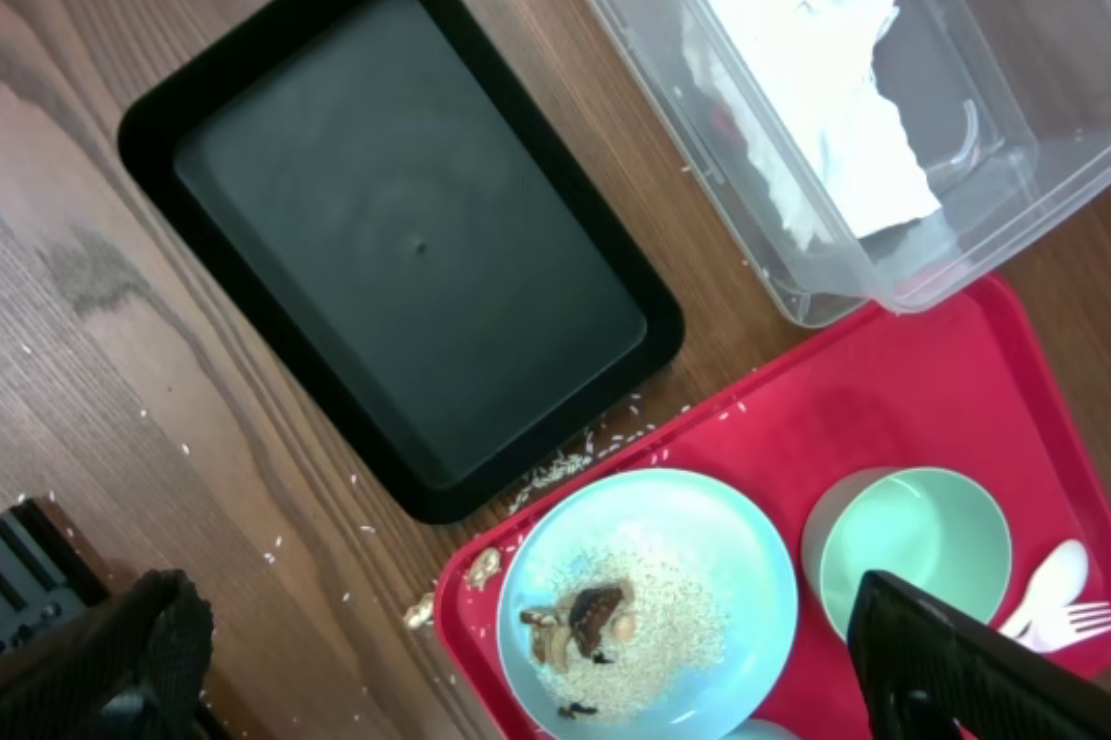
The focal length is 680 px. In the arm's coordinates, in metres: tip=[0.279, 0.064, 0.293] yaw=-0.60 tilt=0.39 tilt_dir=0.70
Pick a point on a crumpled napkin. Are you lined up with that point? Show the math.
Crumpled napkin: pixel (830, 119)
Going straight down, the gripper lands at: (472, 382)
Offset right in the image ≈ 0.205 m
Offset up in the image ≈ 0.155 m
Image right, in the arm's axes = (cos(yaw), sin(yaw)) = (cos(-0.60), sin(-0.60)) = (0.825, -0.565)
Image up, in the arm's axes = (-sin(yaw), cos(yaw)) = (0.565, 0.825)
Move = offset right × image right + offset up × image up = 0.205 × (0.825, -0.565) + 0.155 × (0.565, 0.825) = (0.257, 0.012) m
Target = tip + move = (0.279, 0.064) + (0.257, 0.012) = (0.536, 0.076) m
Length of the move = √(0.257² + 0.012²) = 0.257 m
Lined up (within 0.02 m)? 0.257 ≥ 0.02, so no
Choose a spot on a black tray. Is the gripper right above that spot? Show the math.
Black tray: pixel (403, 241)
Going straight down, the gripper lands at: (472, 382)
Offset right in the image ≈ -0.040 m
Offset up in the image ≈ 0.084 m
Image right, in the arm's axes = (cos(yaw), sin(yaw)) = (cos(-0.60), sin(-0.60)) = (0.825, -0.565)
Image up, in the arm's axes = (-sin(yaw), cos(yaw)) = (0.565, 0.825)
Move = offset right × image right + offset up × image up = -0.040 × (0.825, -0.565) + 0.084 × (0.565, 0.825) = (0.014, 0.092) m
Target = tip + move = (0.279, 0.064) + (0.014, 0.092) = (0.293, 0.156) m
Length of the move = √(0.014² + 0.092²) = 0.093 m
Lined up (within 0.02 m)? 0.093 ≥ 0.02, so no
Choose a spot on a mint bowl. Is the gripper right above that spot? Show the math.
Mint bowl: pixel (913, 554)
Going straight down, the gripper lands at: (472, 382)
Offset right in the image ≈ 0.287 m
Offset up in the image ≈ -0.114 m
Image right, in the arm's axes = (cos(yaw), sin(yaw)) = (cos(-0.60), sin(-0.60)) = (0.825, -0.565)
Image up, in the arm's axes = (-sin(yaw), cos(yaw)) = (0.565, 0.825)
Move = offset right × image right + offset up × image up = 0.287 × (0.825, -0.565) + (-0.114) × (0.565, 0.825) = (0.172, -0.256) m
Target = tip + move = (0.279, 0.064) + (0.172, -0.256) = (0.451, -0.192) m
Length of the move = √(0.172² + (-0.256)²) = 0.308 m
Lined up (within 0.02 m)? 0.308 ≥ 0.02, so no
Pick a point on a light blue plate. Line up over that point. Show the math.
Light blue plate: pixel (747, 537)
Going straight down, the gripper lands at: (472, 382)
Offset right in the image ≈ 0.171 m
Offset up in the image ≈ -0.098 m
Image right, in the arm's axes = (cos(yaw), sin(yaw)) = (cos(-0.60), sin(-0.60)) = (0.825, -0.565)
Image up, in the arm's axes = (-sin(yaw), cos(yaw)) = (0.565, 0.825)
Move = offset right × image right + offset up × image up = 0.171 × (0.825, -0.565) + (-0.098) × (0.565, 0.825) = (0.086, -0.177) m
Target = tip + move = (0.279, 0.064) + (0.086, -0.177) = (0.365, -0.113) m
Length of the move = √(0.086² + (-0.177)²) = 0.197 m
Lined up before the move (within 0.02 m)? 0.197 ≥ 0.02, so no
